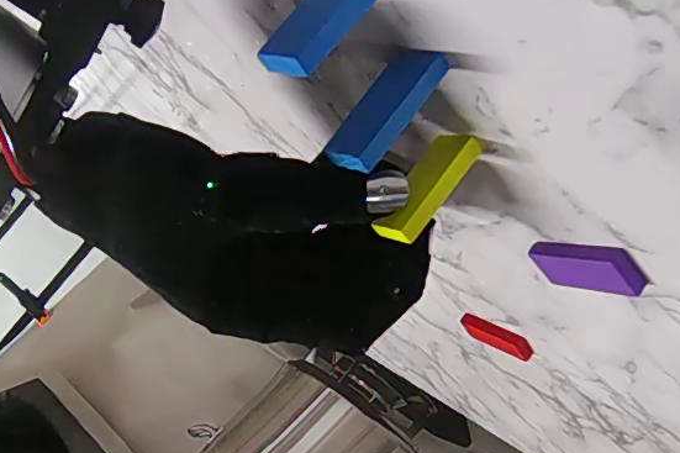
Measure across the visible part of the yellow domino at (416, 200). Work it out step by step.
Physical size ≈ 4.6 cm
Endpoints: (388, 239), (466, 134)
Size in the image = √((466 − 388)² + (239 − 134)²) = 131 px
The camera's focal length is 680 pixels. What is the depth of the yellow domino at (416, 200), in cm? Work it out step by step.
Depth = focal length × physical size / size in the image = 680 × 4.6 / 131 = 23.9 cm
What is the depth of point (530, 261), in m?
0.295
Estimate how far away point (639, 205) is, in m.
0.207
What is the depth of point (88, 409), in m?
1.089
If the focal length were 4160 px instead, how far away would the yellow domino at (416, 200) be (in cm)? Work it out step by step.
Depth = focal length × physical size / size in the image = 4160 × 4.6 / 131 = 146.1 cm
